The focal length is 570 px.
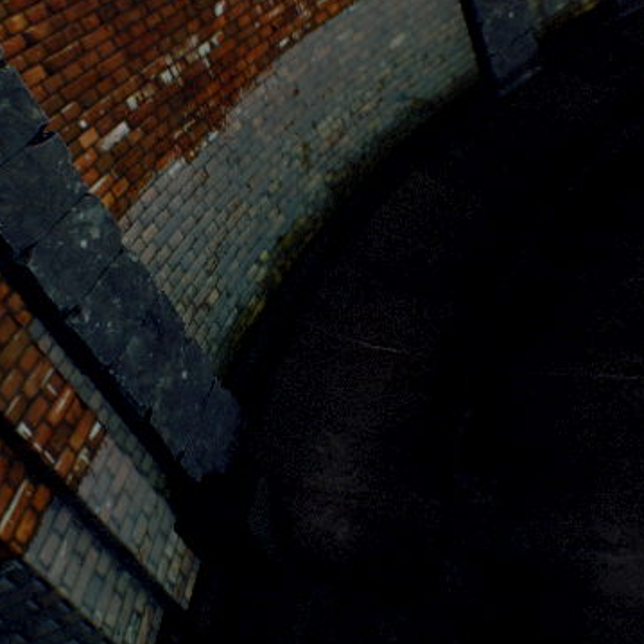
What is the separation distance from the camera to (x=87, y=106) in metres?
3.18

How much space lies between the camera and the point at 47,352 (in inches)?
111

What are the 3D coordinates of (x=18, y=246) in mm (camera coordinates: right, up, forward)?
(-1428, 350, 2494)

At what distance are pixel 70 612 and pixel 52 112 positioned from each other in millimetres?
2599

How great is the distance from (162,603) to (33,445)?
1368 mm

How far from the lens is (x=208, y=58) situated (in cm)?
409

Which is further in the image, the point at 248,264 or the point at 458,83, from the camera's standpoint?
the point at 458,83

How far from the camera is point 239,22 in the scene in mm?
4285

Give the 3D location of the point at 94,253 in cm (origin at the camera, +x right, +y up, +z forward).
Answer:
(-124, 37, 293)

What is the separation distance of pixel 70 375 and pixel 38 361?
1.11ft

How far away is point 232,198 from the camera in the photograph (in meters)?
4.38

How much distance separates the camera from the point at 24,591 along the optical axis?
273cm

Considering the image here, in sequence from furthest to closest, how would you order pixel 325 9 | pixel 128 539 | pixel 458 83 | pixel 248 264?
1. pixel 458 83
2. pixel 325 9
3. pixel 248 264
4. pixel 128 539

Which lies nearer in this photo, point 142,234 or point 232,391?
point 142,234

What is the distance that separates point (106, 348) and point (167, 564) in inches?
49.3

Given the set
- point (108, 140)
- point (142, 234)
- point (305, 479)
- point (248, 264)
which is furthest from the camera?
point (248, 264)

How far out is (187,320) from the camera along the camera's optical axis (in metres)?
3.93

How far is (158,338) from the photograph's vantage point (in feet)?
11.0

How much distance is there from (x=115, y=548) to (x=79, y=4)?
3.13m

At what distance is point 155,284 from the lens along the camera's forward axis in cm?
338

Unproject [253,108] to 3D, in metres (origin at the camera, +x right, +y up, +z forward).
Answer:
(-0.58, 1.78, 4.52)

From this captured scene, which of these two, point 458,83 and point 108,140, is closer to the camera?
point 108,140

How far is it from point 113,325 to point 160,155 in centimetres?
136
